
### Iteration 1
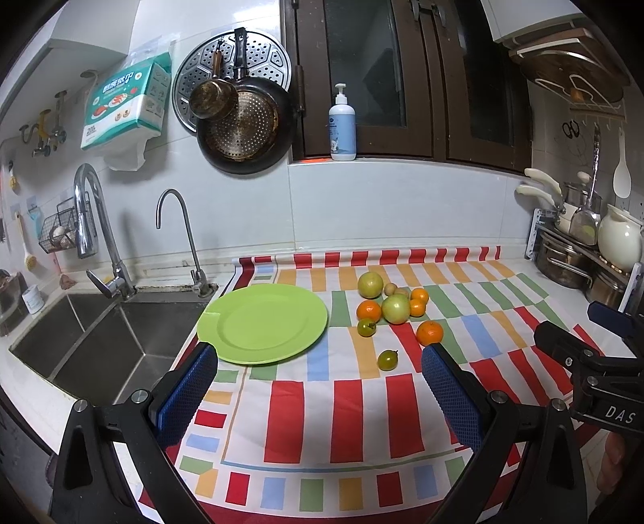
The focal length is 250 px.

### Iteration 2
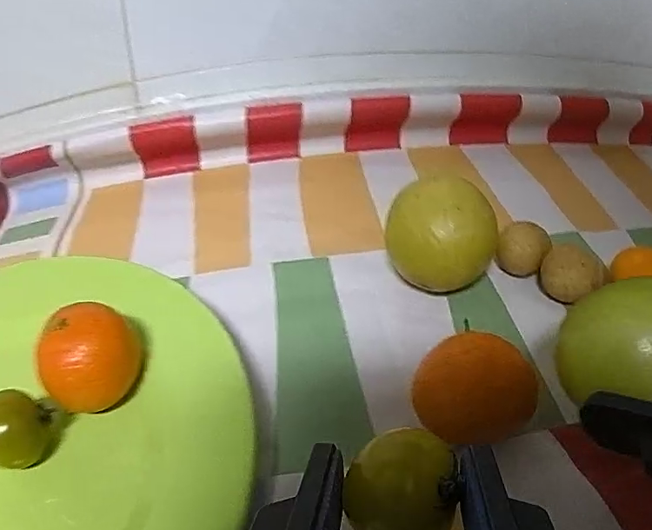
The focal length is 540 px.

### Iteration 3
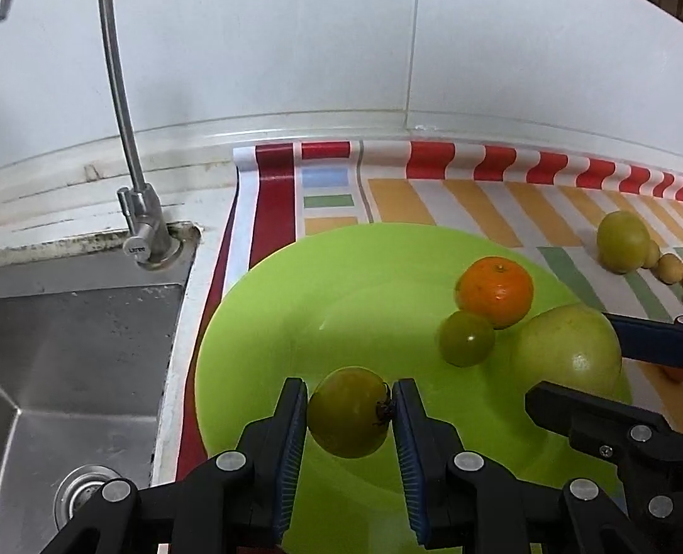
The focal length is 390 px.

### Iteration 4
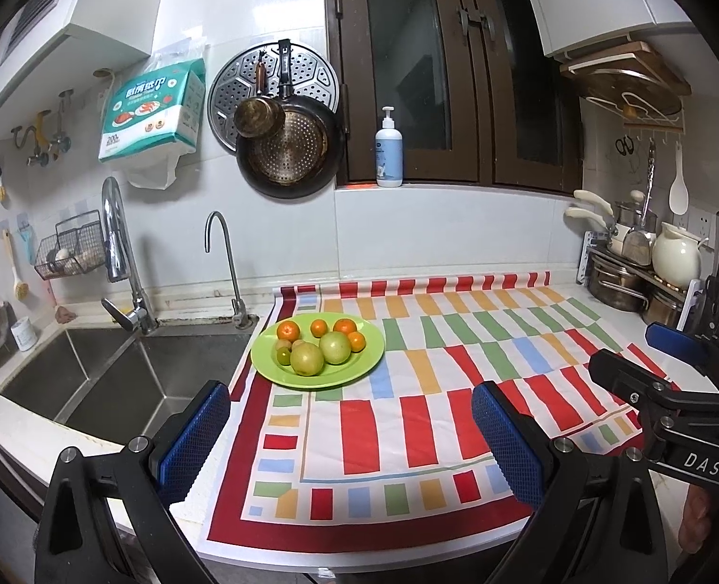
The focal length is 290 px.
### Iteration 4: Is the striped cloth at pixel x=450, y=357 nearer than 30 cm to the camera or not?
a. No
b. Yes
a. No

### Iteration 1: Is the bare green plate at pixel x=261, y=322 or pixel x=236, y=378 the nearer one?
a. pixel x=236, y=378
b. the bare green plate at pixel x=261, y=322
a. pixel x=236, y=378

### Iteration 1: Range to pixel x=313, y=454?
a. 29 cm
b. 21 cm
b. 21 cm

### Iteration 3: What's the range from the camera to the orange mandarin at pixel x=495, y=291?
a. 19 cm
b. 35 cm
a. 19 cm

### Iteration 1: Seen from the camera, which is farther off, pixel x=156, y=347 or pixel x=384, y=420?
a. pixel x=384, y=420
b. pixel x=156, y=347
b. pixel x=156, y=347

